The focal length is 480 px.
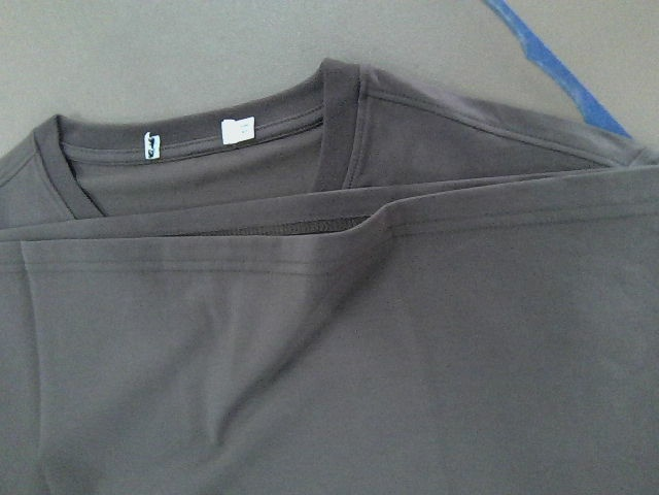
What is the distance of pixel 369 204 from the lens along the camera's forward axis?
25.5cm

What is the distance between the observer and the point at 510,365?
0.821 feet

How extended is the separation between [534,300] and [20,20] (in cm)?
34.1

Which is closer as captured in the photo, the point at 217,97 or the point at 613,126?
the point at 613,126

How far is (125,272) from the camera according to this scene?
294mm

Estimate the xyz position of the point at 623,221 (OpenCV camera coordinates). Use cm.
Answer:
(14.2, -1.2, 23.1)

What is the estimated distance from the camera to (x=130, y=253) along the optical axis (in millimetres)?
290

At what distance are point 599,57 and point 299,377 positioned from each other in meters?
0.23

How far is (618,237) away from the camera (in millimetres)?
234

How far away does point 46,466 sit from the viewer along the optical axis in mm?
322

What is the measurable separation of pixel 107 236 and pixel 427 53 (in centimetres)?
21.4

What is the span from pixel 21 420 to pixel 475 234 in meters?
0.32

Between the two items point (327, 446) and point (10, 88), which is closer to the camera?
point (327, 446)

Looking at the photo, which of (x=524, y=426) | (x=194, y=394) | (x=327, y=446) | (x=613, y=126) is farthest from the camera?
(x=194, y=394)

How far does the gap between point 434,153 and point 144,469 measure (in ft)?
0.87

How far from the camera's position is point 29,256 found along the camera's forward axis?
30.8 cm

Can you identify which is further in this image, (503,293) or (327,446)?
(327,446)

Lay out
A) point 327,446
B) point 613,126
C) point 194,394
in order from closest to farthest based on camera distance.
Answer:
point 613,126 → point 327,446 → point 194,394

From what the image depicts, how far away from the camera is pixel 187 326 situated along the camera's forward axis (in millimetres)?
287

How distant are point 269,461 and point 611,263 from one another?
21.7 cm

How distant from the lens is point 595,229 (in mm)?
235

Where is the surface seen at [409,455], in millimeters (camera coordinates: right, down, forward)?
(43, 115, 261)

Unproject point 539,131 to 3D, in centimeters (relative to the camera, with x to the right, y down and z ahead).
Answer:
(10.2, -5.6, 23.3)
